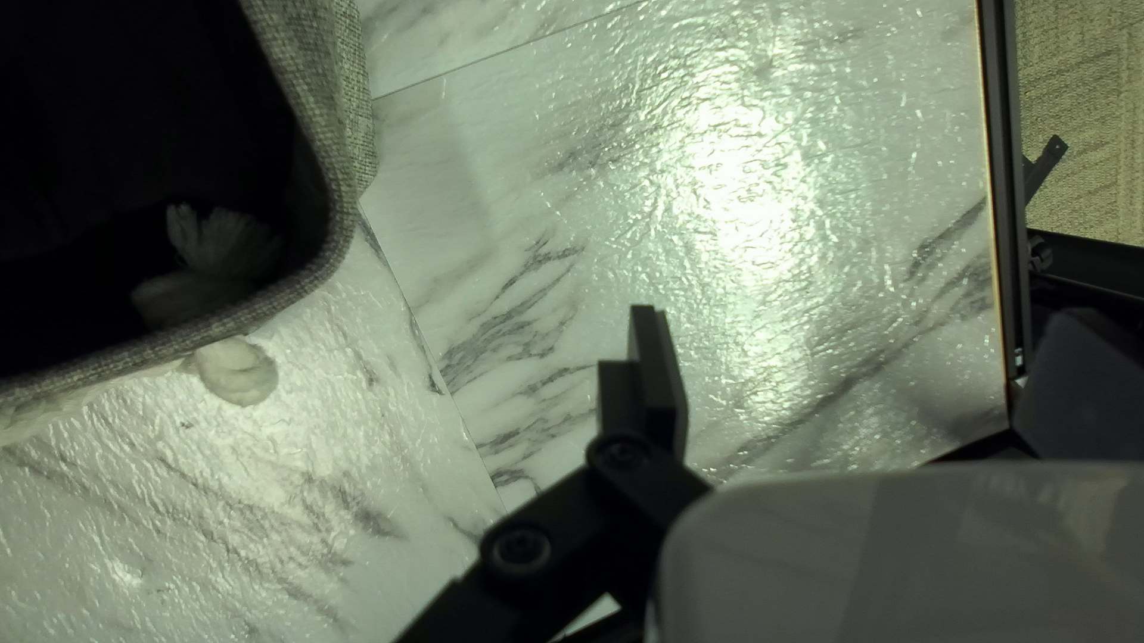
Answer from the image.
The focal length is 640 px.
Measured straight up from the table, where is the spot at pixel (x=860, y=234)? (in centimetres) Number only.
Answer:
0.0
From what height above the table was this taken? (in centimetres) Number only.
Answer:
29.1
